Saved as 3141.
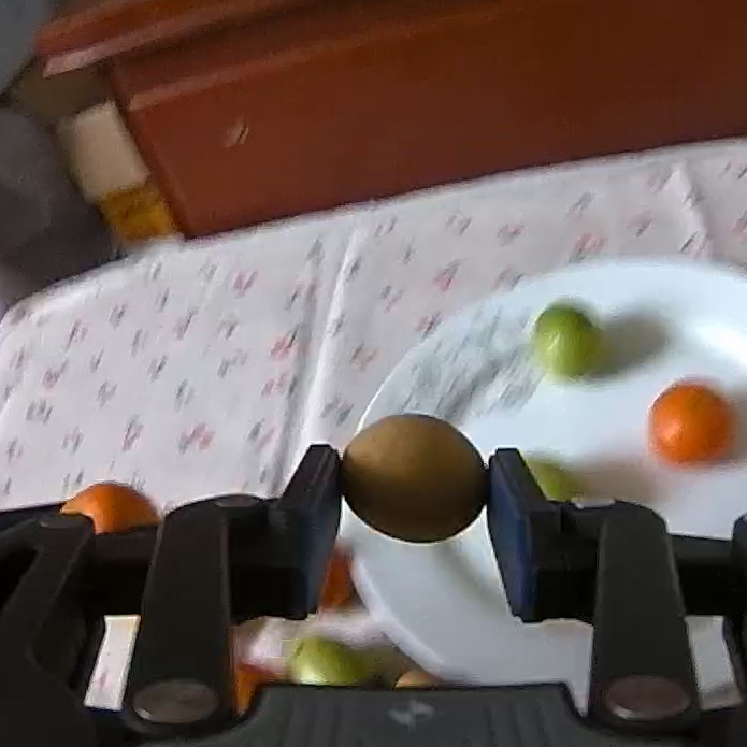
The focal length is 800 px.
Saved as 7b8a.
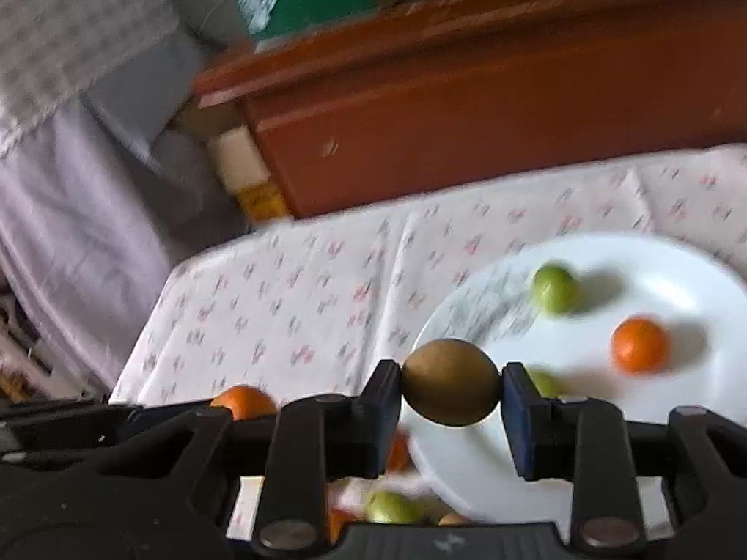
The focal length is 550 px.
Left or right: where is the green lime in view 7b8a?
right
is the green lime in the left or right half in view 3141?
right
